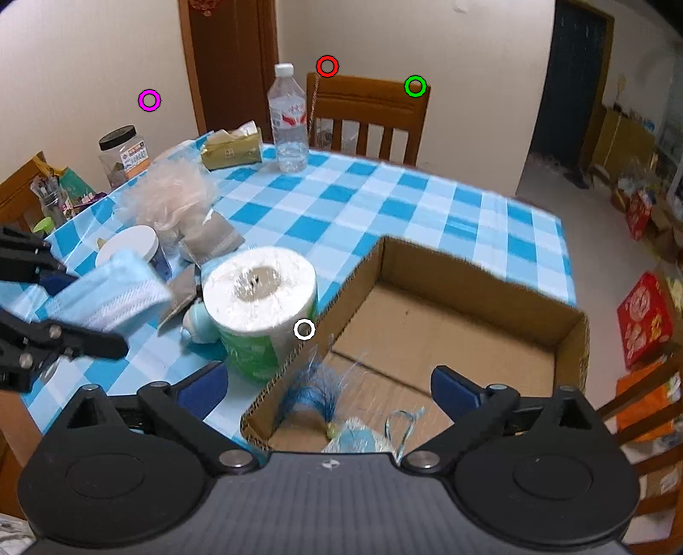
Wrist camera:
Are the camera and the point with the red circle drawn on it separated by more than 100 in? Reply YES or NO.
NO
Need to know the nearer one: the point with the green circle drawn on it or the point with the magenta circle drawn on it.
point with the green circle drawn on it
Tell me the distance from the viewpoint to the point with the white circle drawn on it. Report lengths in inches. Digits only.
10.6
